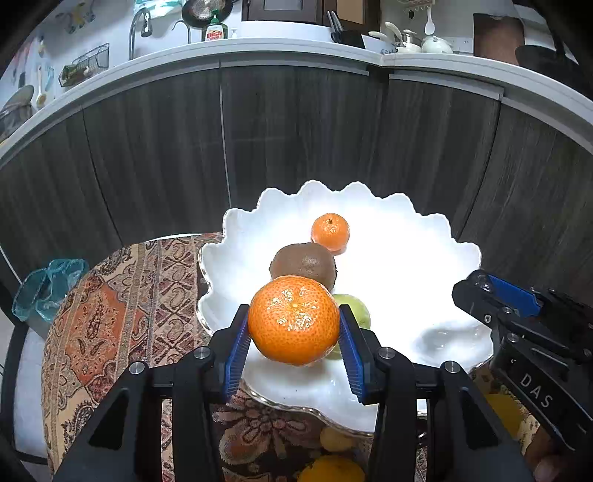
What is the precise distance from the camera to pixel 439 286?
217 mm

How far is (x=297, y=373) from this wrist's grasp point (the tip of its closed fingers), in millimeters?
62

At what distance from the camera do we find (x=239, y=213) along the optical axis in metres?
0.237

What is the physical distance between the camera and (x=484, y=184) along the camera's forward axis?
296 millimetres

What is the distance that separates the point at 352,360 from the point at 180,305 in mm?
198

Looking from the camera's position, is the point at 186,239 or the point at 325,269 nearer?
the point at 325,269

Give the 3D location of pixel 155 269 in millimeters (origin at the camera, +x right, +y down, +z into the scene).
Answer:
(-176, 22, 251)

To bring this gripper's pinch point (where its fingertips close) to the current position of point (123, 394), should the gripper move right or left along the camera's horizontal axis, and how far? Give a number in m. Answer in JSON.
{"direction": "left", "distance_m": 0.056}

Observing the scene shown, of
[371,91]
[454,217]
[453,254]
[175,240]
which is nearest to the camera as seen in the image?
[453,254]

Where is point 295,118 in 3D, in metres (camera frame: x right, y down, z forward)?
(0.003, -0.349, 0.522)

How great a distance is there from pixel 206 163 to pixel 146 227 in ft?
0.929

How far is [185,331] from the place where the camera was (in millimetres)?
194

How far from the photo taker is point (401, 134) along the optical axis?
1.588 ft

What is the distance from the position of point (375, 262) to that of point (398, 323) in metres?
0.087

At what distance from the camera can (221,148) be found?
0.527m

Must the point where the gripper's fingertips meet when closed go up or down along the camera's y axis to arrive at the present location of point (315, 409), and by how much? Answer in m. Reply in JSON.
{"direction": "down", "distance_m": 0.051}

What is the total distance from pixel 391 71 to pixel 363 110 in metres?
0.154

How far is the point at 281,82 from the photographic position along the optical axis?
450 millimetres

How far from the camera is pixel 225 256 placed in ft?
0.673

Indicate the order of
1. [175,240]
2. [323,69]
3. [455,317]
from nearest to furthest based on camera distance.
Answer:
[455,317], [175,240], [323,69]

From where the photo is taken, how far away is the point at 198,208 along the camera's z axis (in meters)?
0.617

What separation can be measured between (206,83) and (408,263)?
563mm

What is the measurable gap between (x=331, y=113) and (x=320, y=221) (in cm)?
44.1

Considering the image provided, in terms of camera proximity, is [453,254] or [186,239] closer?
[453,254]

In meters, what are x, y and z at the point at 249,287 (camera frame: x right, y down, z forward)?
(-0.043, 0.034, 0.215)

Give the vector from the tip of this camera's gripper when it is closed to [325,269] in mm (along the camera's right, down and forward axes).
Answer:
(28, -19, 69)

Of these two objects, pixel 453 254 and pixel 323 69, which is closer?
pixel 453 254
